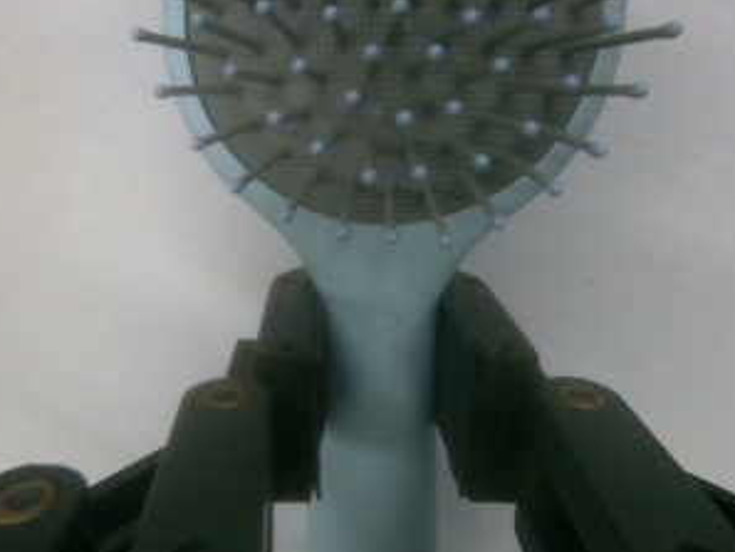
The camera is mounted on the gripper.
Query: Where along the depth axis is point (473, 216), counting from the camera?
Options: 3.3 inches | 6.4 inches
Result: 3.3 inches
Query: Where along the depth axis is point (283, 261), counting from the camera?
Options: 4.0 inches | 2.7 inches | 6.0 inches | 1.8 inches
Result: 6.0 inches
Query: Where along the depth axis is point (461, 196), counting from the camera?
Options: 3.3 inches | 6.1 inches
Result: 3.3 inches
